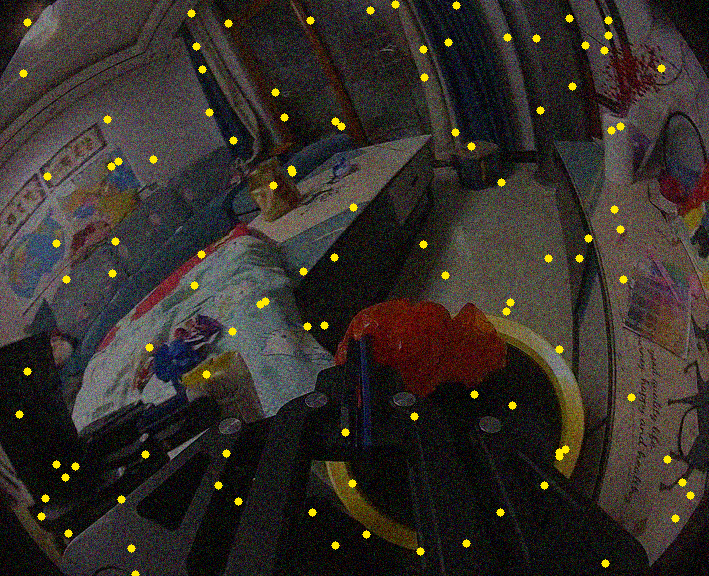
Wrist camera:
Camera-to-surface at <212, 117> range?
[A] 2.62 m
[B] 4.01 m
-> [A] 2.62 m
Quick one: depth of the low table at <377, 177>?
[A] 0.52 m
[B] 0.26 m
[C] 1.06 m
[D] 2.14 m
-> [C] 1.06 m
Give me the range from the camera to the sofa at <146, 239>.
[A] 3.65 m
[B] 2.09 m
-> [B] 2.09 m
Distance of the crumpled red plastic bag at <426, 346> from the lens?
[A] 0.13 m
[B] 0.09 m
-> [A] 0.13 m
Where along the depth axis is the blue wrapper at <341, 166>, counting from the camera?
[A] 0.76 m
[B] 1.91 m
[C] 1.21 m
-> [C] 1.21 m
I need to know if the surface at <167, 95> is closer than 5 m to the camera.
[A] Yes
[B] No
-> [A] Yes
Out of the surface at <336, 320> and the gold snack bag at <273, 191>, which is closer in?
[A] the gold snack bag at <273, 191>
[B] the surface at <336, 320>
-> [B] the surface at <336, 320>
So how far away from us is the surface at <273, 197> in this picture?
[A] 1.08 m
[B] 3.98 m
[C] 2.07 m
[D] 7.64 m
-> [A] 1.08 m
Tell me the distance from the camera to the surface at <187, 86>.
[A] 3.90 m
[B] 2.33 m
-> [B] 2.33 m
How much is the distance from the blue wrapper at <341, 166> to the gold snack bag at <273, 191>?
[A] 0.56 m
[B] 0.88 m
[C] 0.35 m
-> [C] 0.35 m
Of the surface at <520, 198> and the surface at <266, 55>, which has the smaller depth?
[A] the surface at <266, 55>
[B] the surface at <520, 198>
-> [B] the surface at <520, 198>
